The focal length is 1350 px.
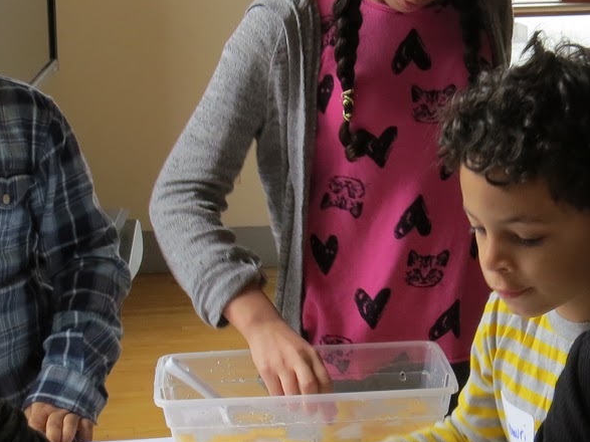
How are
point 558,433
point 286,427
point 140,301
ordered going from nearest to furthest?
1. point 558,433
2. point 286,427
3. point 140,301

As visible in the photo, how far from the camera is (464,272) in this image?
2044 millimetres

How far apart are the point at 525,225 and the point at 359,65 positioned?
0.52 m

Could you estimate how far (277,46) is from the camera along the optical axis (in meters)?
2.01

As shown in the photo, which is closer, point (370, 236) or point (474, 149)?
point (474, 149)

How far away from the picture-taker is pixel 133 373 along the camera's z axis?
4.75m

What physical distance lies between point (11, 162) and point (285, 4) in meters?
0.47

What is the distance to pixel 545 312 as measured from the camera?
1.59 meters

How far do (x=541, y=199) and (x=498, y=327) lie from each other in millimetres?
212

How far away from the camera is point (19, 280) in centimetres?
199

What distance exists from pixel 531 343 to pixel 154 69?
457 centimetres

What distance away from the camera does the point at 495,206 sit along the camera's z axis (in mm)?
1604

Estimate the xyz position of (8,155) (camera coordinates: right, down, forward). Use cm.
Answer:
(-41, -10, 197)

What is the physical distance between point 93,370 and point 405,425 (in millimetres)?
469

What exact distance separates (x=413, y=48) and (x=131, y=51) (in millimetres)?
4156

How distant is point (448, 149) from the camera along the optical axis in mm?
1704

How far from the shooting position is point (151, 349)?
503cm

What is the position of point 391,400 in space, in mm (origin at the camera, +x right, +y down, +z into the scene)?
(126, 234, 1759)

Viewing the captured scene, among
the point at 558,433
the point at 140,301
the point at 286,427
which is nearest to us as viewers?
the point at 558,433

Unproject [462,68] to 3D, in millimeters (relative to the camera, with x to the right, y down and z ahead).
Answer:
(251, -227, 2023)

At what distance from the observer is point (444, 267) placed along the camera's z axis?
2035 millimetres

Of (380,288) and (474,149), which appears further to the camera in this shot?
(380,288)

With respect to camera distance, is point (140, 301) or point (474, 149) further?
point (140, 301)
